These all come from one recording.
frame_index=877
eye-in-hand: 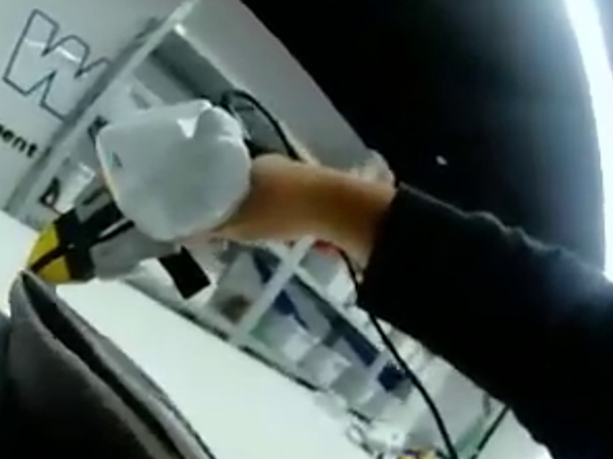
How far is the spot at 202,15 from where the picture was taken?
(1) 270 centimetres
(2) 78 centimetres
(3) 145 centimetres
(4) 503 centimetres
(1) 270 centimetres
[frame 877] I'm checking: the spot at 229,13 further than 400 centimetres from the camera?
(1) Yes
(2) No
(2) No
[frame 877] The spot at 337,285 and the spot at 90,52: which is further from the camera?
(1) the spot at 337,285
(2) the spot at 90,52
(1) the spot at 337,285
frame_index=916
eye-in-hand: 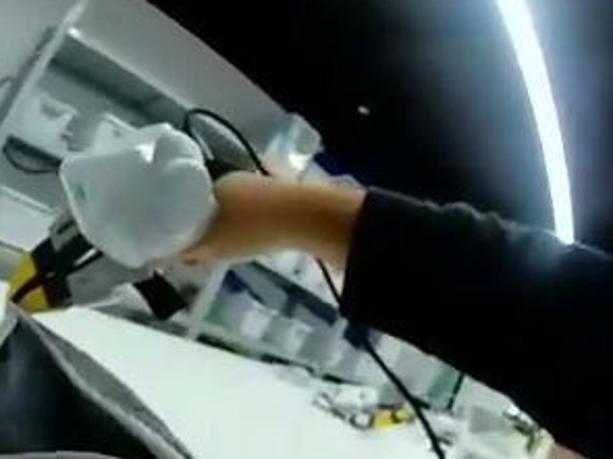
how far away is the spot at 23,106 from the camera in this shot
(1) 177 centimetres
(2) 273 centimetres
(1) 177 centimetres
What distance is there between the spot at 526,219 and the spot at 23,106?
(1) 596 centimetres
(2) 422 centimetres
(2) 422 centimetres
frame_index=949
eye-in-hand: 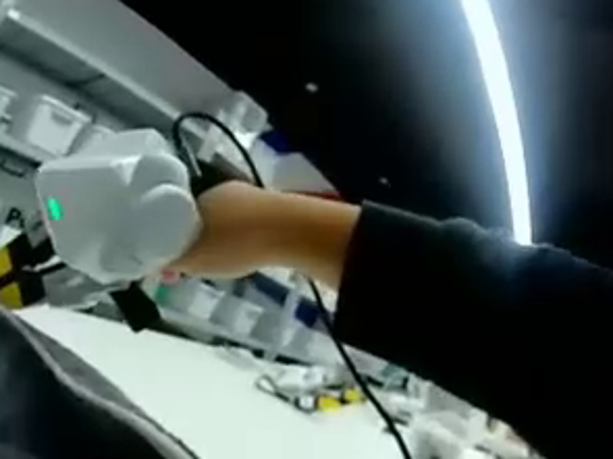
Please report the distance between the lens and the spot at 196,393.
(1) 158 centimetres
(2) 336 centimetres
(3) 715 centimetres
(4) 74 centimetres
(4) 74 centimetres
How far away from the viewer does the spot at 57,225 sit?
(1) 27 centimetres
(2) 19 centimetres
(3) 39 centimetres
(2) 19 centimetres
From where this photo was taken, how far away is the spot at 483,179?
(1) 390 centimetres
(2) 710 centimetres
(1) 390 centimetres
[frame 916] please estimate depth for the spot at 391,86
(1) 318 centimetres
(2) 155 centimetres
(1) 318 centimetres
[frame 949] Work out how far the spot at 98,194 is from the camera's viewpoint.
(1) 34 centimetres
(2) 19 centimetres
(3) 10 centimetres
(2) 19 centimetres
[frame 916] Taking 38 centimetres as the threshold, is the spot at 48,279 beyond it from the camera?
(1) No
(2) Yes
(1) No
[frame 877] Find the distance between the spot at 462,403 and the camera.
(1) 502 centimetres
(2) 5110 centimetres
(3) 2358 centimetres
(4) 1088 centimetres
(1) 502 centimetres
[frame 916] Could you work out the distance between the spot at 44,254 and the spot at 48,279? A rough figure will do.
2 centimetres.
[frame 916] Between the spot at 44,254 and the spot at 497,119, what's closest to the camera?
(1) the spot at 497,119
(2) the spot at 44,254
(2) the spot at 44,254
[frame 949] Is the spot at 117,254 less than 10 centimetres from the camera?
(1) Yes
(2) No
(2) No
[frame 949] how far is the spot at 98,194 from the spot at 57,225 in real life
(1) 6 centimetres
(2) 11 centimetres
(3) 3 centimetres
(3) 3 centimetres
